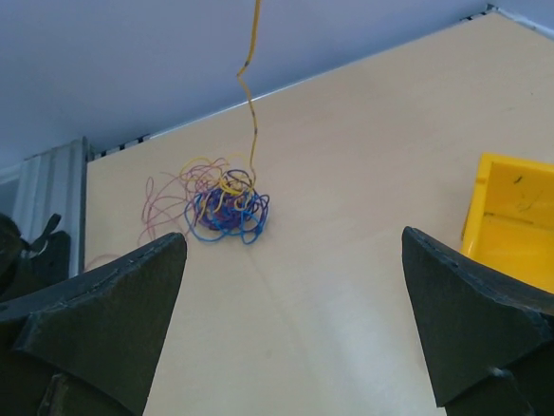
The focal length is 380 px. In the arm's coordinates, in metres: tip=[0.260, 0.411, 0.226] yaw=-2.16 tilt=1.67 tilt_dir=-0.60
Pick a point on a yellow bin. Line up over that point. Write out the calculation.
Yellow bin: at (541, 236)
Going straight down, the gripper lands at: (336, 398)
Offset right in the picture ≈ 0.199 m
Offset up in the picture ≈ 0.123 m
Picture right, in the arm's axes = (cos(yaw), sin(yaw)) = (cos(-2.16), sin(-2.16)) = (-0.556, -0.831)
Picture up, in the arm's axes = (-sin(yaw), cos(yaw)) = (0.831, -0.556)
Move = offset right × picture right + offset up × picture up = 0.199 × (-0.556, -0.831) + 0.123 × (0.831, -0.556) = (-0.008, -0.234) m
Target = tip + move = (0.260, 0.411) + (-0.008, -0.234) = (0.252, 0.177) m
Length of the move = √((-0.008)² + (-0.234)²) = 0.234 m
Lined up already (within 0.02 m)? 0.234 ≥ 0.02, so no
